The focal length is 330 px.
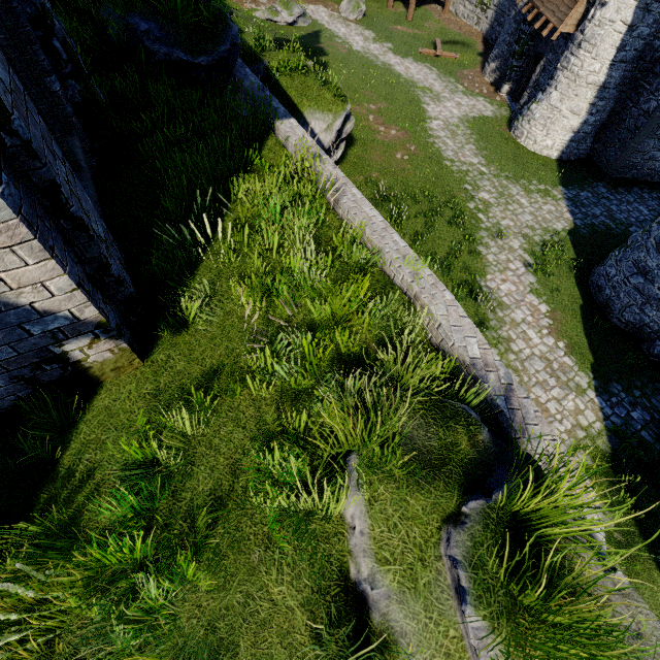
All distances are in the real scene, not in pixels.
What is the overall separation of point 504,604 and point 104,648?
10.1 feet

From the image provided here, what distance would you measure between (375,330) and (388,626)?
323 cm

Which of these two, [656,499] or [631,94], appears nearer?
[656,499]

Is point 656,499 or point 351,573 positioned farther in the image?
point 656,499

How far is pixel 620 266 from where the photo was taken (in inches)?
462

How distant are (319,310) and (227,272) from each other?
62.4 inches

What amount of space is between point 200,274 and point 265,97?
547cm

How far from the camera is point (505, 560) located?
8.52 ft

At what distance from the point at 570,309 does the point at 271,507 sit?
13033 millimetres

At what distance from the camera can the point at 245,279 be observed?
4723 mm

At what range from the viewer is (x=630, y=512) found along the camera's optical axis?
815 centimetres

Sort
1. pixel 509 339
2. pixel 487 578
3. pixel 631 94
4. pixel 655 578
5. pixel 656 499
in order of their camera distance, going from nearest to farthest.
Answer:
pixel 487 578 < pixel 655 578 < pixel 656 499 < pixel 509 339 < pixel 631 94

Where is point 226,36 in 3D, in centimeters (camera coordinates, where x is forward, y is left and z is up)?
(753, 237, 670)

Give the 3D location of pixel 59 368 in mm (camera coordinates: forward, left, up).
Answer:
(3488, 2861, -409)

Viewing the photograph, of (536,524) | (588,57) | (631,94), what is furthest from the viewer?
(631,94)

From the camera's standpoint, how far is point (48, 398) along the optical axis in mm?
3760

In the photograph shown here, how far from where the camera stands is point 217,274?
512 cm

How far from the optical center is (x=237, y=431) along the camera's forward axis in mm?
3883

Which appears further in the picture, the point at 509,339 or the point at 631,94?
the point at 631,94

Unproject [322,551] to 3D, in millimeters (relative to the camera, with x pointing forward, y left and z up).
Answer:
(3240, 76, -2172)

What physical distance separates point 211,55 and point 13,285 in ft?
24.9

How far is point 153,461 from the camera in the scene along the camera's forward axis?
362cm

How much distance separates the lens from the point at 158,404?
362 centimetres
